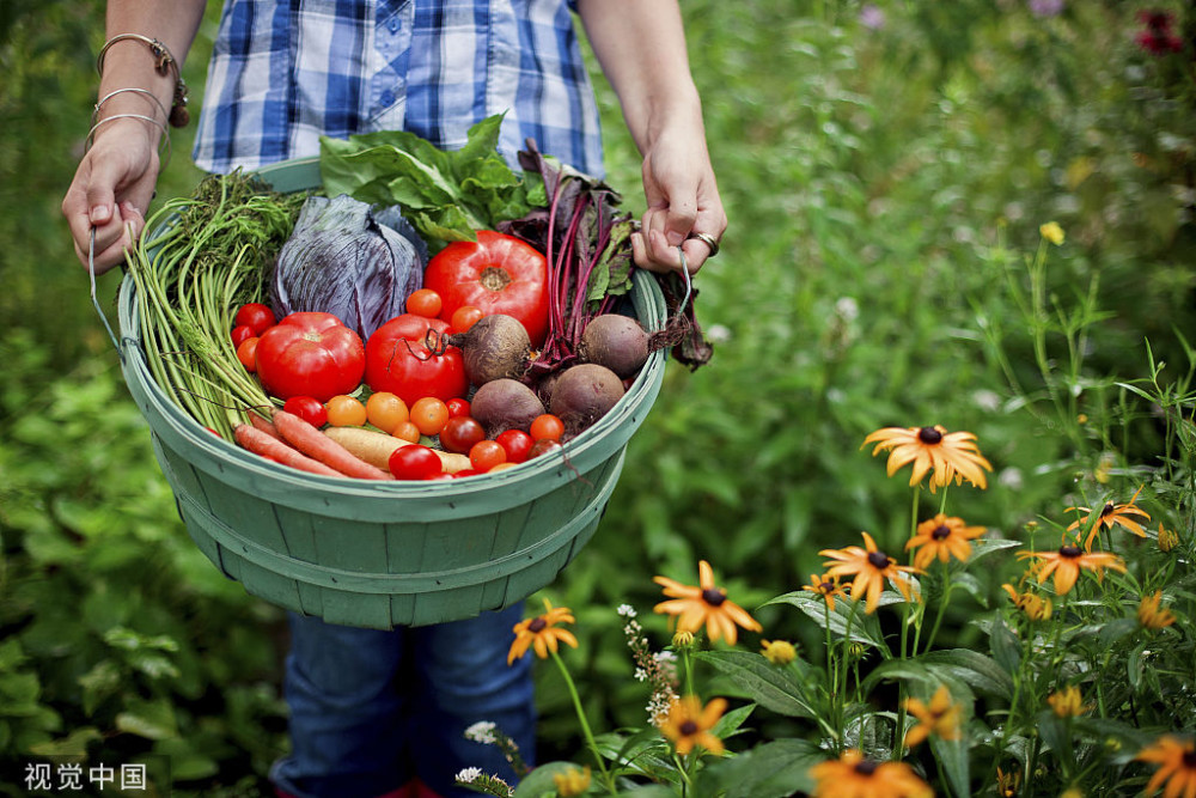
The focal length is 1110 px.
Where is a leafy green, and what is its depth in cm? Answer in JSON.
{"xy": [432, 178], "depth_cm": 97.0}
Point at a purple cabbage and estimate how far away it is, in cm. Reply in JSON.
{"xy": [348, 263], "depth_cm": 93.1}
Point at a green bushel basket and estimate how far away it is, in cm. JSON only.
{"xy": [386, 518], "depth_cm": 72.6}
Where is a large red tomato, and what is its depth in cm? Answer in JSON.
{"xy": [493, 280], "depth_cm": 96.1}
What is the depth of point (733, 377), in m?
1.332
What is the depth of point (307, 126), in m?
1.027
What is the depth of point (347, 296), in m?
0.947
